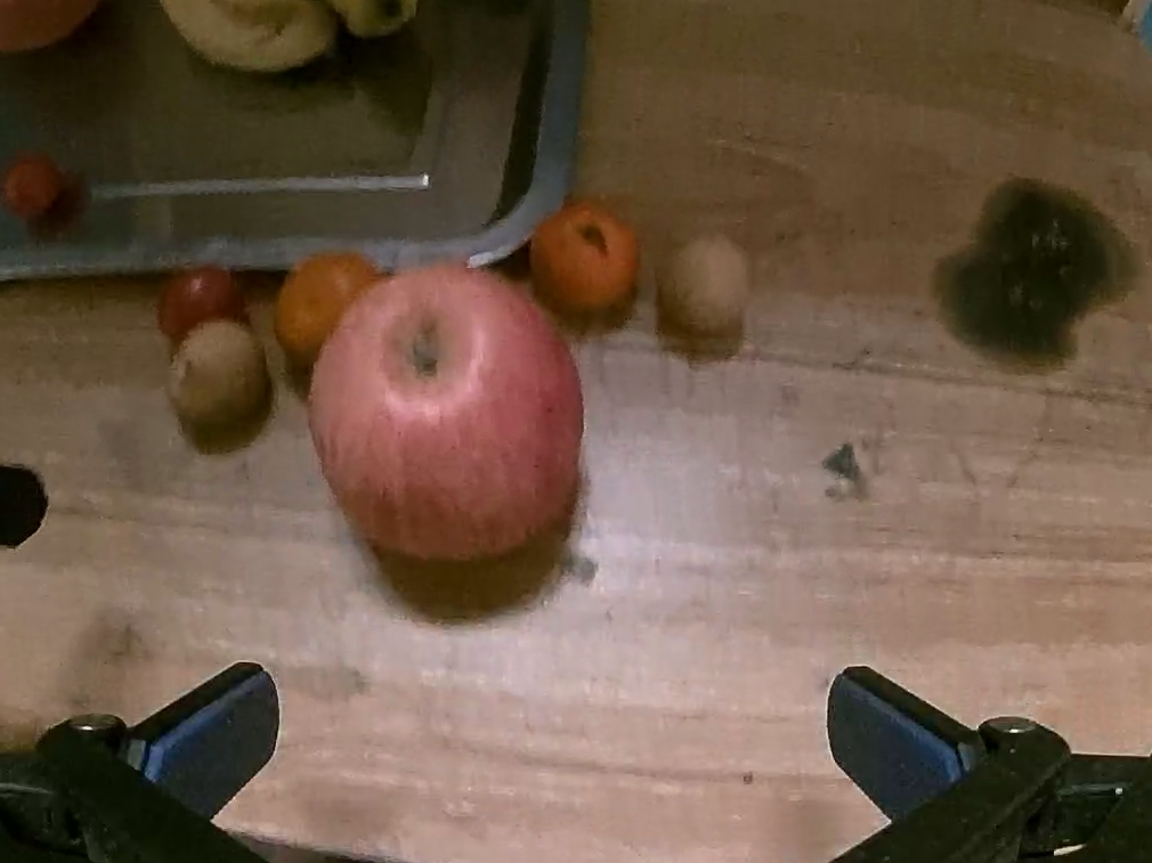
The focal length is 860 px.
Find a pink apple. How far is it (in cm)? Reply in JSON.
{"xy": [446, 408], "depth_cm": 17.3}
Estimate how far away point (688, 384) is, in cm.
22.9
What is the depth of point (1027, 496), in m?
0.213
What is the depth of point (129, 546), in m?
0.216
